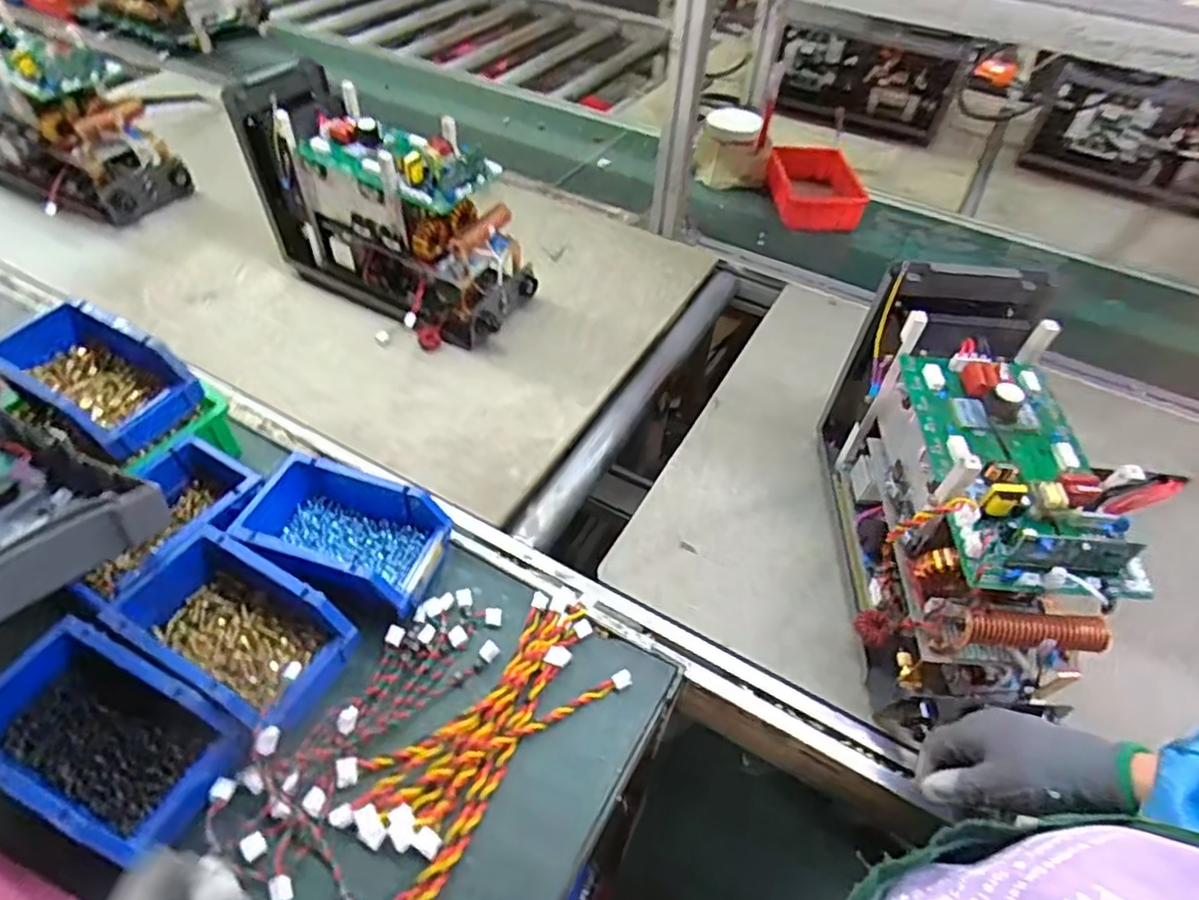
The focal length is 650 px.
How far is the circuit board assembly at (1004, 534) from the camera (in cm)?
57.8
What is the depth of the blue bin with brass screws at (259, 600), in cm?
52.9
